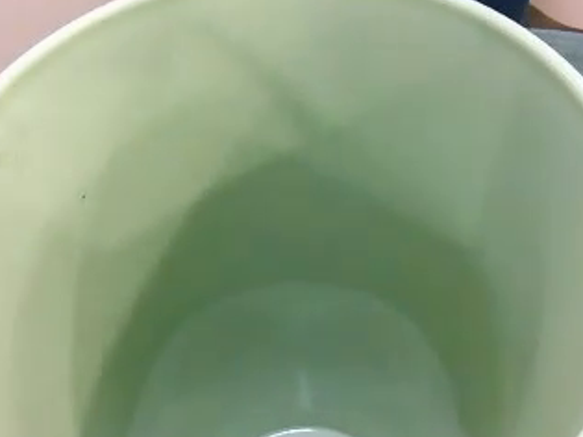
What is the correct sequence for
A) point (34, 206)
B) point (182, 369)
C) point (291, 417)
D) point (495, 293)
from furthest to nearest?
point (291, 417), point (182, 369), point (495, 293), point (34, 206)

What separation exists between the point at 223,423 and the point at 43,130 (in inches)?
4.13

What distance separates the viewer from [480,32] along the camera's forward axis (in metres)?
0.109

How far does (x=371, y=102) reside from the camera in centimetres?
13.0

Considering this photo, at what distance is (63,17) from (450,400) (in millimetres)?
323

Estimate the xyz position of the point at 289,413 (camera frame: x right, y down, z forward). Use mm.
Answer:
(0, 57, 191)

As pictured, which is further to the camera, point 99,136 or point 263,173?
point 263,173

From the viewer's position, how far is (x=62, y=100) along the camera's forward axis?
0.371 feet

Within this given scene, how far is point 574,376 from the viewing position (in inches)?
3.58

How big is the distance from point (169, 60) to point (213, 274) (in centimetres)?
5.6

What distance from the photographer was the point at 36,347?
0.376 ft

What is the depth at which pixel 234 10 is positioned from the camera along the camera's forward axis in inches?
4.75

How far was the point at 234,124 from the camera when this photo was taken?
13.5 centimetres

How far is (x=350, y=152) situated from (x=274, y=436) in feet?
0.320

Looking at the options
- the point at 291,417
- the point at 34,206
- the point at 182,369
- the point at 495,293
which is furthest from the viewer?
the point at 291,417

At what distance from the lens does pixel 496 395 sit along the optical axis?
0.138 metres

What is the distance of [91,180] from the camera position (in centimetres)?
12.4

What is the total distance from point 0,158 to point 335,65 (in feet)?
0.211

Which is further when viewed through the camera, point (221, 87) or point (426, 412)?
point (426, 412)

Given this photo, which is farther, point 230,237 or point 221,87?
point 230,237

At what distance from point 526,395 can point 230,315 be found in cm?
7.8

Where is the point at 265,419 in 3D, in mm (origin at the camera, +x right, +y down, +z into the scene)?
(-7, 59, 190)

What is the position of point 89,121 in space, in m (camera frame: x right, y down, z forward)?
(-0.037, -0.018, 0.119)
